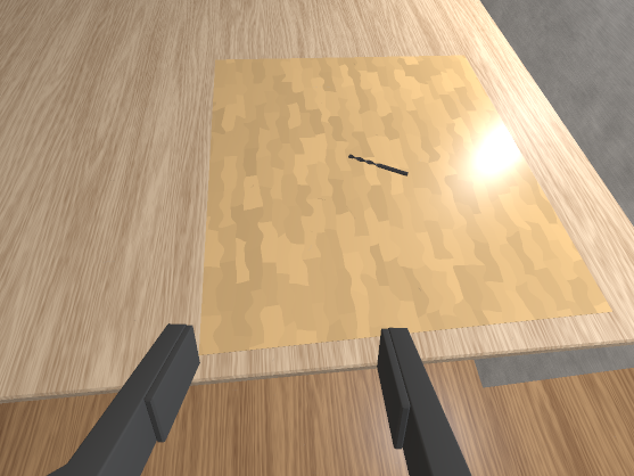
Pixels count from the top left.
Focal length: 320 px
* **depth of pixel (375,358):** 10 inches
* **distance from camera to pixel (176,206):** 12 inches
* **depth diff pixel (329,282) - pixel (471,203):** -2 inches
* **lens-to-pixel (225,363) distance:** 10 inches
